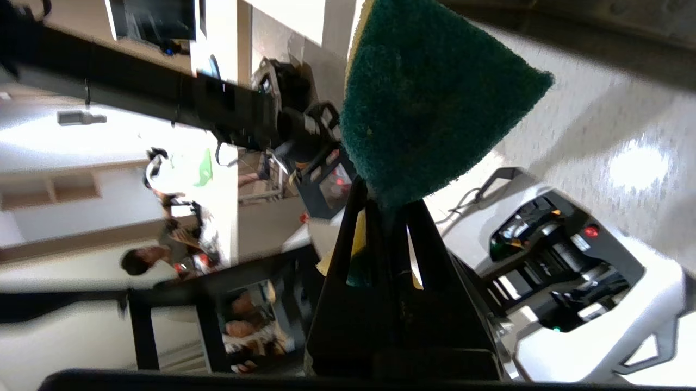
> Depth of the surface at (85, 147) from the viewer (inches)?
approx. 116.2 inches
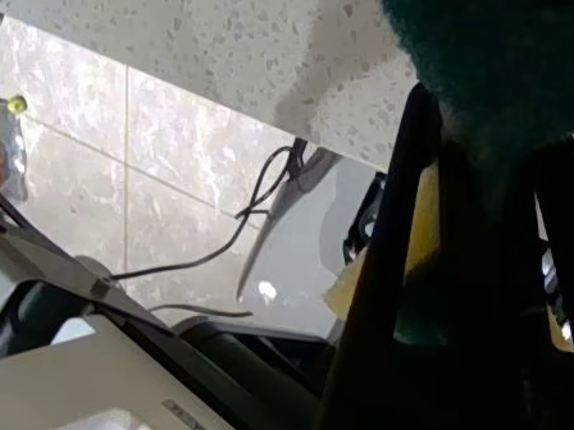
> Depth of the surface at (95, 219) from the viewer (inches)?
approx. 72.5 inches
